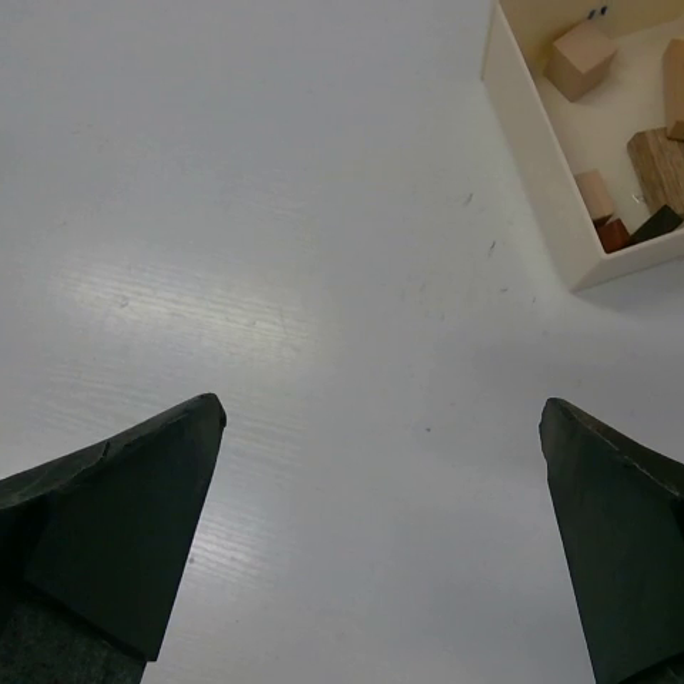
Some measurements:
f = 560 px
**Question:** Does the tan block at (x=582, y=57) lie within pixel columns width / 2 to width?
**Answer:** Yes.

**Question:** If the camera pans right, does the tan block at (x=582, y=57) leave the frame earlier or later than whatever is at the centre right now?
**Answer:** Later.

